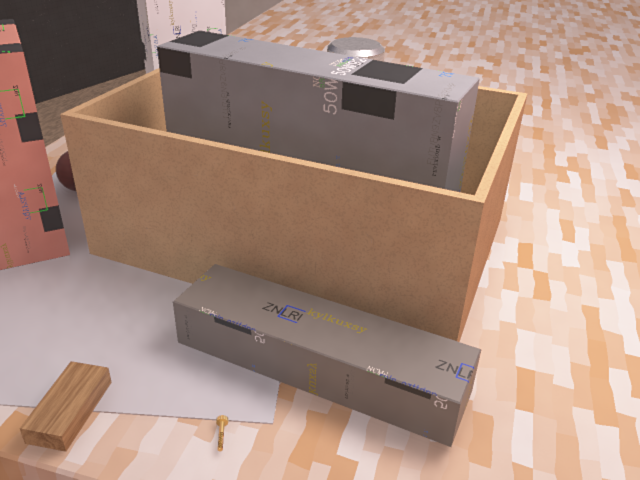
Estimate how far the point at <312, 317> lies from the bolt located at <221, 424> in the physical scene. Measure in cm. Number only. 8.4
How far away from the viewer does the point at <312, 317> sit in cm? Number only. 38.9
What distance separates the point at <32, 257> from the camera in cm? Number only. 48.9
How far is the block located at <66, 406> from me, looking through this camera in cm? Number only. 35.4
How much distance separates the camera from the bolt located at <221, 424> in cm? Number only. 35.8
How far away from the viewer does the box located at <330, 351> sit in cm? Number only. 36.4
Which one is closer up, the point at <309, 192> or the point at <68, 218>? point at <309, 192>
